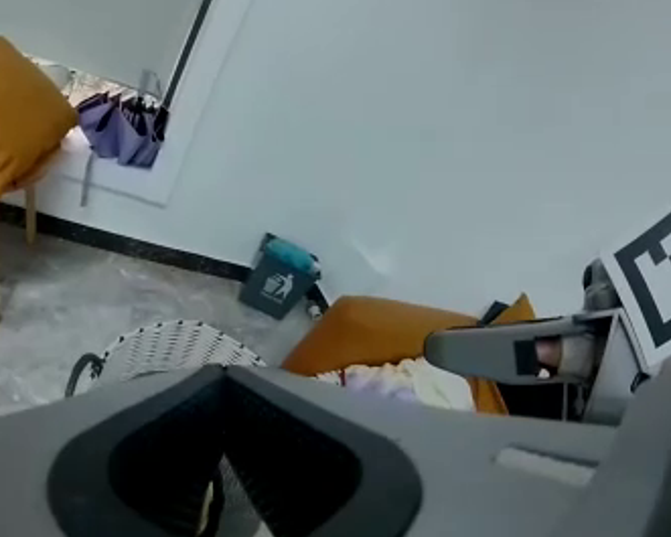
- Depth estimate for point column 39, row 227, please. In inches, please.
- 30.4 inches.
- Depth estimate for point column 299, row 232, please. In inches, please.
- 52.9 inches.
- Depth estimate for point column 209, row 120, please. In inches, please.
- 34.1 inches.
